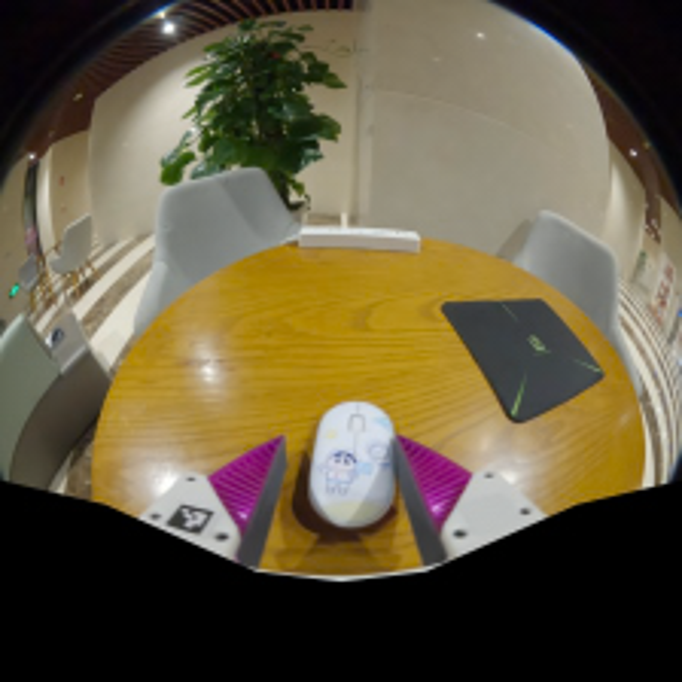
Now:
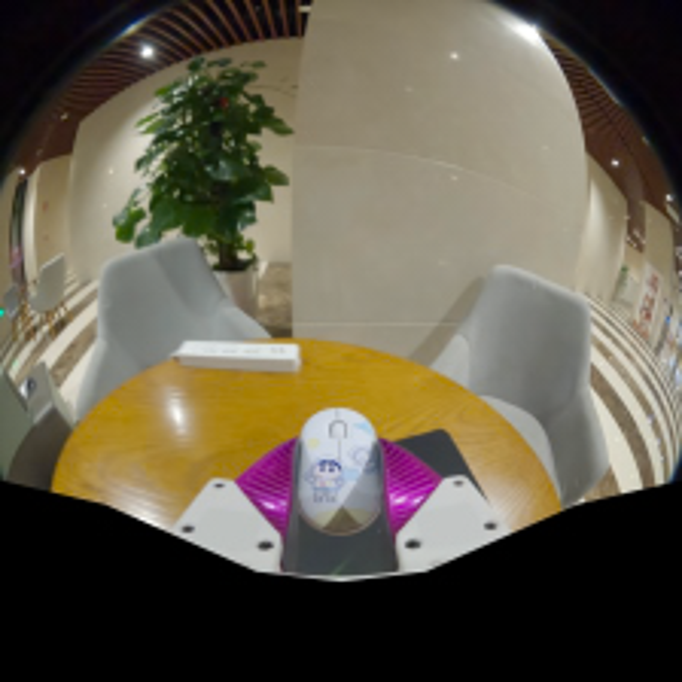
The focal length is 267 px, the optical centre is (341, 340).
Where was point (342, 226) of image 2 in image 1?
[417, 160]
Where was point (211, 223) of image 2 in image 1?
[271, 161]
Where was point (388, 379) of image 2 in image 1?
[489, 266]
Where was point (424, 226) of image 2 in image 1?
[484, 170]
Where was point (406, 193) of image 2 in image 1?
[469, 140]
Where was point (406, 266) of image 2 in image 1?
[469, 201]
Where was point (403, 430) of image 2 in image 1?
[516, 296]
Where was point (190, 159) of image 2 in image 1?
[250, 102]
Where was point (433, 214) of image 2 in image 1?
[491, 161]
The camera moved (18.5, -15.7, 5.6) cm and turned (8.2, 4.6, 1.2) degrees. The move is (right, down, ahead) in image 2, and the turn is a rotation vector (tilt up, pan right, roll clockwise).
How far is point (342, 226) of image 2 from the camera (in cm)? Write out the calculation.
Match in image 1: (417, 160)
Lens distortion: too large to triangulate
Depth ≈ 78.7 cm
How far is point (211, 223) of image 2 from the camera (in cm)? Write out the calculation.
Match in image 1: (271, 161)
Lens distortion: too large to triangulate
Depth ≈ 113.3 cm
